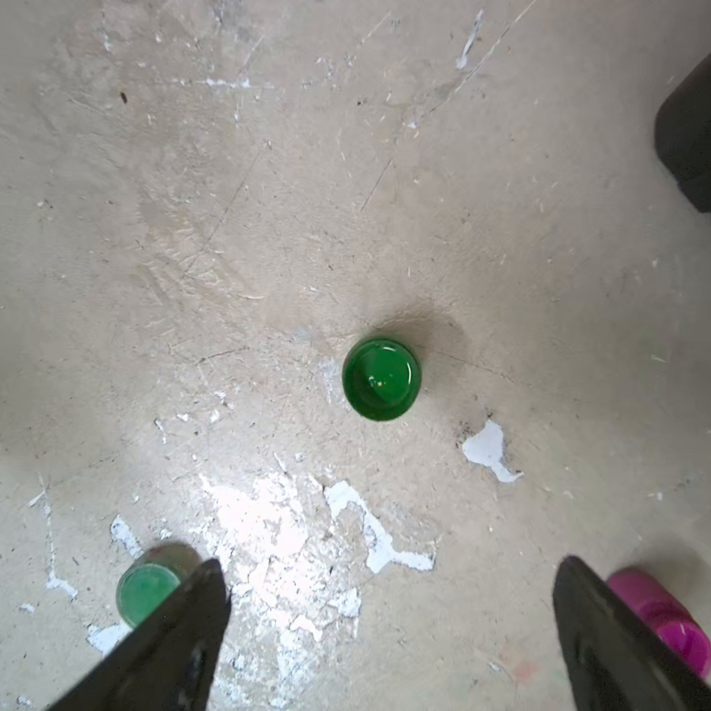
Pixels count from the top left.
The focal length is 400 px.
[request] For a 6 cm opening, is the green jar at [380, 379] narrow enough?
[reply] Yes.
